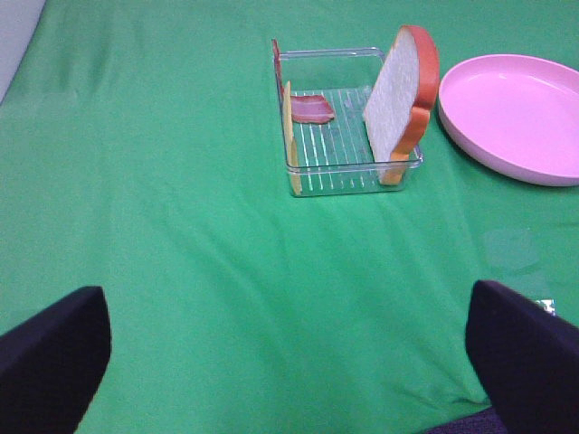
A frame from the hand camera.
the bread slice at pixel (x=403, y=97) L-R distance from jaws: Right by 112mm
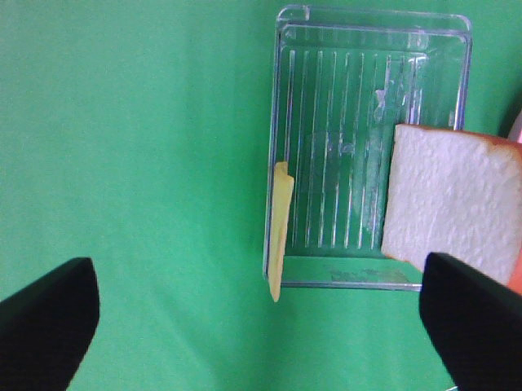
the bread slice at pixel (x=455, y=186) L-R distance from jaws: Right by 124mm
